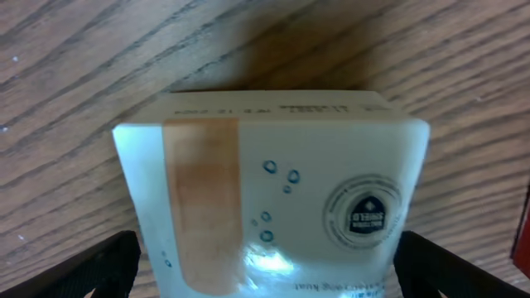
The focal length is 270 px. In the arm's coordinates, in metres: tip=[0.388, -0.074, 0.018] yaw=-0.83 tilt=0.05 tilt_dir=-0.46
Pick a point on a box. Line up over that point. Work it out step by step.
Box: at (281, 190)
Spot straight below the gripper: (262, 246)
Error right in the picture ~ 0.004 m
Error up in the picture ~ 0.033 m
Picture right, in the arm's axes = (cos(yaw), sin(yaw)) = (cos(-0.83), sin(-0.83)) = (0.675, -0.738)
Picture up, in the arm's axes = (-sin(yaw), cos(yaw)) = (0.738, 0.675)
Move = error right * picture right + error up * picture up = 0.004 * (0.675, -0.738) + 0.033 * (0.738, 0.675) = (0.027, 0.019) m
Target = tip + move = (0.388, -0.074) + (0.027, 0.019) = (0.415, -0.055) m
Length of the move = sqrt(0.027**2 + 0.019**2) = 0.033 m
Lined up already (within 0.02 m)? 0.033 >= 0.02, so no
